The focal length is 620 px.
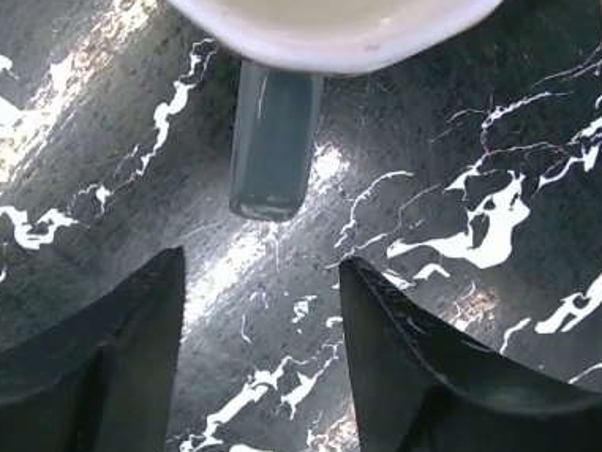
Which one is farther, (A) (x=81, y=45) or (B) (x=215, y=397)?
(B) (x=215, y=397)

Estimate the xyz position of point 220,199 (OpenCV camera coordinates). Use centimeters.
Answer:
(-3.0, -1.0, 22.7)

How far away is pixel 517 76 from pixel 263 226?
10.8 cm

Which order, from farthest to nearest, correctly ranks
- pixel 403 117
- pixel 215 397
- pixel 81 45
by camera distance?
1. pixel 215 397
2. pixel 403 117
3. pixel 81 45

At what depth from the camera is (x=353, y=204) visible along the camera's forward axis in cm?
23.3

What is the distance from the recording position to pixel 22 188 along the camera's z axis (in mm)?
218

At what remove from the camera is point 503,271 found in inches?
9.83

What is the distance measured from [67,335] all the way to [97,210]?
0.14 m

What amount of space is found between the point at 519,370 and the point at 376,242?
0.520 ft

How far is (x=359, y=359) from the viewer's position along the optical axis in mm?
123

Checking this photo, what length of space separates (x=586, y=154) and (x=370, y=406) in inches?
6.59

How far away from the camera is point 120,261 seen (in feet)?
0.76

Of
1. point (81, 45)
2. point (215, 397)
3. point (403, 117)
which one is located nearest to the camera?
point (81, 45)

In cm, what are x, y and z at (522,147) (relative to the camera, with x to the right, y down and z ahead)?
(8.3, -2.9, 23.3)

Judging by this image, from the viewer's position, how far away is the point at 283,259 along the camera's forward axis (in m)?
0.24

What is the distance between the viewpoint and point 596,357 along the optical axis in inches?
10.58

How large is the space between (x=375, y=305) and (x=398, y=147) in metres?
0.13

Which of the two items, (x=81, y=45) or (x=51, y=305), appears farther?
(x=51, y=305)

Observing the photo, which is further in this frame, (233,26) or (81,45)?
(81,45)

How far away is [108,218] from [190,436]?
10.1 cm

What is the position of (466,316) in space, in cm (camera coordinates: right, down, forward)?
(6.7, 3.6, 25.5)

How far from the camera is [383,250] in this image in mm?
241

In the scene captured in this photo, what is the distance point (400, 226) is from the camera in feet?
0.78
